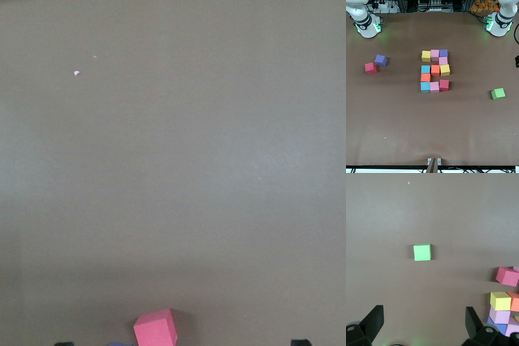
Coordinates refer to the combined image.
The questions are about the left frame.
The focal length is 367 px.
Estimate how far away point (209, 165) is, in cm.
67.4
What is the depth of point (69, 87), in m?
0.680
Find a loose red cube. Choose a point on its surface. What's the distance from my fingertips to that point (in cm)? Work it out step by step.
Where the fingertips would meet: pixel (184, 345), depth ≈ 16.4 cm
Loose red cube: pixel (156, 333), depth ≈ 62.8 cm
Forward = object depth - fingertip depth = 62.8 - 16.4 = 46.4 cm
Right of the fingertips ≈ -7.9 cm
Down from the fingertips ≈ 14.8 cm
Distance = √(forward² + right² + down²) = √(46.4² + (-7.9)² + 14.8²) = 49.3 cm
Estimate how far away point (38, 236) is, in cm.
69.5
